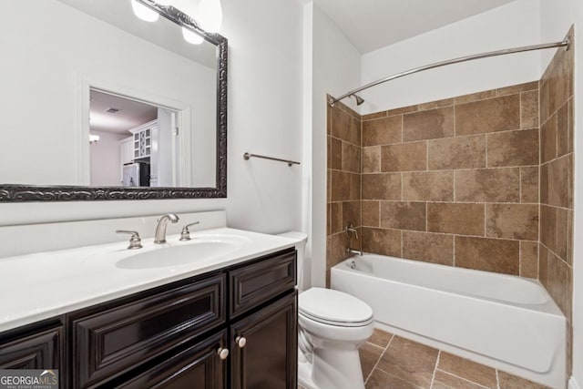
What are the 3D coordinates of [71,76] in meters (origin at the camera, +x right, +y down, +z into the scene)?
(-0.81, -0.43, 0.90)

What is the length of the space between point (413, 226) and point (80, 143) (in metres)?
2.53

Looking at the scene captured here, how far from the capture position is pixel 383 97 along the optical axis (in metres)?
2.56

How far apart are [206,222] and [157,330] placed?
70 centimetres

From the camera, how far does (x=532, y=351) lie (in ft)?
4.67

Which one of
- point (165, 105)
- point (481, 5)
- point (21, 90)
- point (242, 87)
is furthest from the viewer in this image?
point (481, 5)

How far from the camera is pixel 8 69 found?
779 millimetres

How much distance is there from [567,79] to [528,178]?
0.83 meters

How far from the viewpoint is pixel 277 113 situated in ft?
5.77

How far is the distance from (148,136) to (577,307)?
7.43ft

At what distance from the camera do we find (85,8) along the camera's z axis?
930mm

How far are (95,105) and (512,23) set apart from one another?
2.93 m

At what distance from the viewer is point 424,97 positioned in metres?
2.35

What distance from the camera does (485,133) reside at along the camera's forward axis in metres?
2.07

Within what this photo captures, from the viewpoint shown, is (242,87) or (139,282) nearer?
(139,282)

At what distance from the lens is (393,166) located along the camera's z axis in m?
2.50

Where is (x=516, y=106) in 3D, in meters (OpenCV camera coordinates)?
(1.81, -0.71, 1.96)

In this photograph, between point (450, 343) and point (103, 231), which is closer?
point (103, 231)

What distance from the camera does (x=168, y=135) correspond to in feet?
3.90

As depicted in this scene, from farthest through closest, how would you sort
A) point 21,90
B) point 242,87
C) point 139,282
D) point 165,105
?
1. point 242,87
2. point 165,105
3. point 21,90
4. point 139,282

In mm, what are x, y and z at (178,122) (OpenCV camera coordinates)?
(-566, -362, 1225)

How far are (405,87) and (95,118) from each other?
8.35ft
